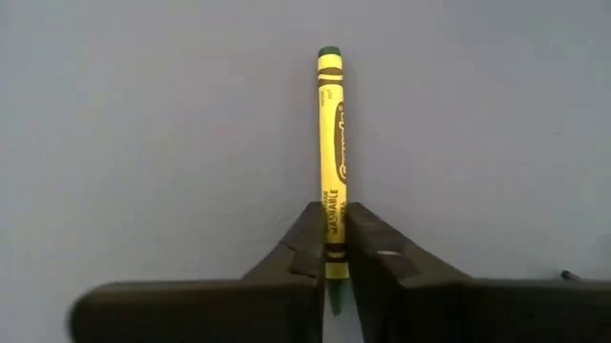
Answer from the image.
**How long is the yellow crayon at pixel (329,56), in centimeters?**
7.4 cm

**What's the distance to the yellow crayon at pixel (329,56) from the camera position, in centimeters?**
10.1 cm

